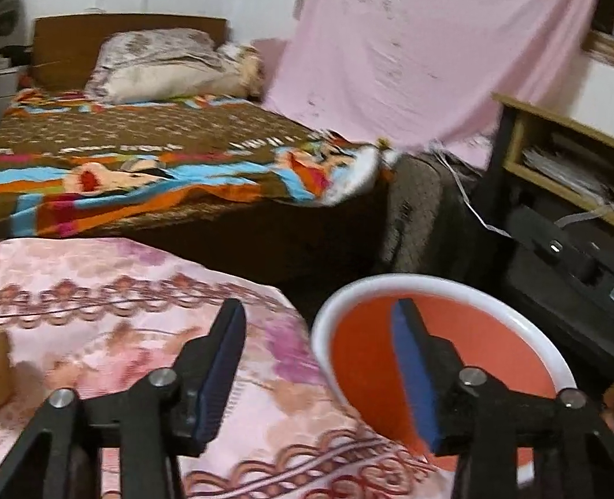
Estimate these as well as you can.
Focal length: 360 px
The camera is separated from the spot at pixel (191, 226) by 63.4 centimetres.
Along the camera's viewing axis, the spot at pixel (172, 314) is 23.4 centimetres out.
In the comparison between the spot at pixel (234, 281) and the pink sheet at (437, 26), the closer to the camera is the spot at pixel (234, 281).
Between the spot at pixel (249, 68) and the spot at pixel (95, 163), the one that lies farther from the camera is the spot at pixel (249, 68).
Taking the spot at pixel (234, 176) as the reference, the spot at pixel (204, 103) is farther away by 92.5 centimetres.
